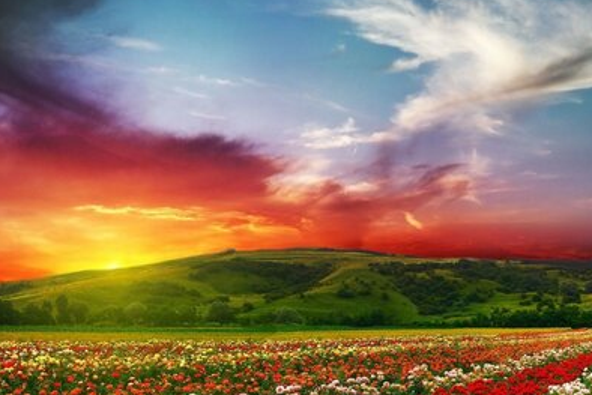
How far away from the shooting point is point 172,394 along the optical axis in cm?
1576

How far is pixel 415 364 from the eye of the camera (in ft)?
69.9

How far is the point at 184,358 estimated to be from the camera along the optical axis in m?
23.1

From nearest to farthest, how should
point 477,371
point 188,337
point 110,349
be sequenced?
point 477,371 < point 110,349 < point 188,337

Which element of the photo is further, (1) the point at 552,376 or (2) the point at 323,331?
(2) the point at 323,331

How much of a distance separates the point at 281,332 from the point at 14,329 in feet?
77.1

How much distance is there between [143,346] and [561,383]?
20.3 meters

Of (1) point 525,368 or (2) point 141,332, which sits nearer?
(1) point 525,368

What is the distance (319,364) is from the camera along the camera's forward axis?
861 inches

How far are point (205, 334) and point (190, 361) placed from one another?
110 ft

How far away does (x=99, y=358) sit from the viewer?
22686 mm

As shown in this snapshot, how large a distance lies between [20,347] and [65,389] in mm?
8614

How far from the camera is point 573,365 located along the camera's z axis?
18.3 meters

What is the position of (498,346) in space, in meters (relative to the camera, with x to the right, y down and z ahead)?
(10.63, 7.84, 31.77)

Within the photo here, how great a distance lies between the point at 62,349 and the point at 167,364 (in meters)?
6.31

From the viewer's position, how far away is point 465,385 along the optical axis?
608 inches

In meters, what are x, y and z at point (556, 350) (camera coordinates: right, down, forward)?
(11.07, 6.52, 25.45)

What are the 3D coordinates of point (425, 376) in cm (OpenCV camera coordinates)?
(376, 518, 1763)

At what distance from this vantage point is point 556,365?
18880mm

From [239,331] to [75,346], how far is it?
33906mm

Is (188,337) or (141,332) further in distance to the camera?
(141,332)

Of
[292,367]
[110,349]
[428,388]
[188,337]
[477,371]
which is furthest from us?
[188,337]

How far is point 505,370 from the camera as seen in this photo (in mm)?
18504
